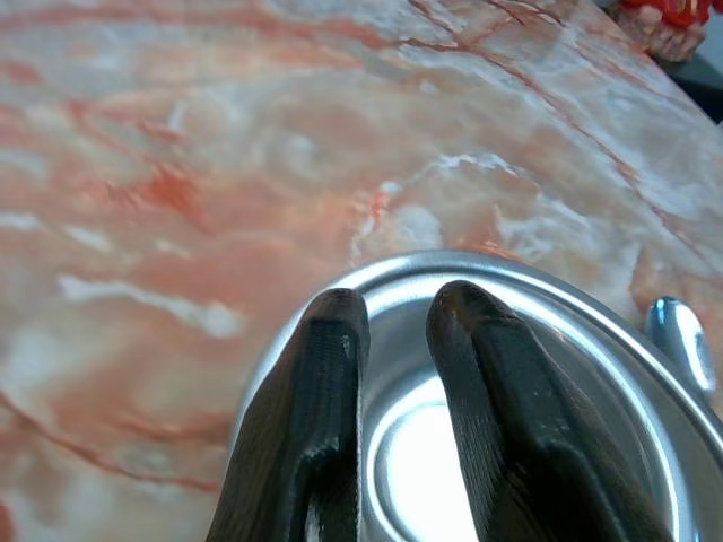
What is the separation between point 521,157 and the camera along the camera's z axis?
33.2 cm

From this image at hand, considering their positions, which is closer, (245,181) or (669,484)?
(669,484)

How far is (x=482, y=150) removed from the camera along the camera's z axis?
32.3 centimetres

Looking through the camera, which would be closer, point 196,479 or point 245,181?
point 196,479

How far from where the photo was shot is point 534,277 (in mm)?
175

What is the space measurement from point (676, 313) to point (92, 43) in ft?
1.232

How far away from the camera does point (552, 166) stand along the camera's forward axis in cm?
33.6

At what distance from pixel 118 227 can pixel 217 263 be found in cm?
4.7

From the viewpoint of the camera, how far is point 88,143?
0.746ft

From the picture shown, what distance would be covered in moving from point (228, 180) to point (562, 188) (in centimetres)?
22.4

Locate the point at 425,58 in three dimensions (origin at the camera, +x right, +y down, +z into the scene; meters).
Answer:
(0.050, -0.190, 0.400)

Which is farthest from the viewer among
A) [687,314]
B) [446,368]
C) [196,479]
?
[687,314]

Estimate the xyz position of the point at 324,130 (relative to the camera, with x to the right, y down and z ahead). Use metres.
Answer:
(-0.028, -0.090, 0.288)

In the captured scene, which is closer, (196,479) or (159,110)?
(196,479)

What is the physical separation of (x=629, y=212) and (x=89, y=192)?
33.4 cm

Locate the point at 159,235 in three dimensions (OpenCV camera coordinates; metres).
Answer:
(-0.093, -0.017, 0.202)

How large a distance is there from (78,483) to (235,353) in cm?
6.2

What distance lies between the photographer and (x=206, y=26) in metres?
0.336

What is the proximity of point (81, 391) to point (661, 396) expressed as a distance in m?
0.201

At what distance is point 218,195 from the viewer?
0.227 meters

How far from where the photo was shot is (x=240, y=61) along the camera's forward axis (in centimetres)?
31.6

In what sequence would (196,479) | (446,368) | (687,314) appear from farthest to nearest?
(687,314) → (196,479) → (446,368)

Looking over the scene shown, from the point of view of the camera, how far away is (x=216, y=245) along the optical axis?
0.207 metres
